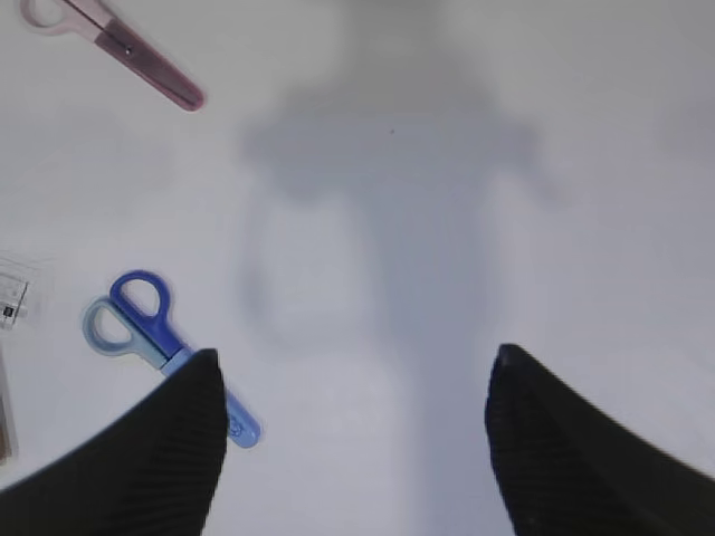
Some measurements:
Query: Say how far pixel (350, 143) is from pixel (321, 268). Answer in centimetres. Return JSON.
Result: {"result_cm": 7.4}
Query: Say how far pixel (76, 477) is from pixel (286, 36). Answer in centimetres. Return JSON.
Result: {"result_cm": 28.7}
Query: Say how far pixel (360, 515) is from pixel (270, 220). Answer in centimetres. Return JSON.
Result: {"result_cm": 17.7}
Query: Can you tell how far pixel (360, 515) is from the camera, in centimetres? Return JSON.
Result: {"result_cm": 31.6}
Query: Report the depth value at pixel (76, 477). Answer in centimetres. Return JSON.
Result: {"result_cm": 7.2}
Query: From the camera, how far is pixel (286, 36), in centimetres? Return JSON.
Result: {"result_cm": 31.7}
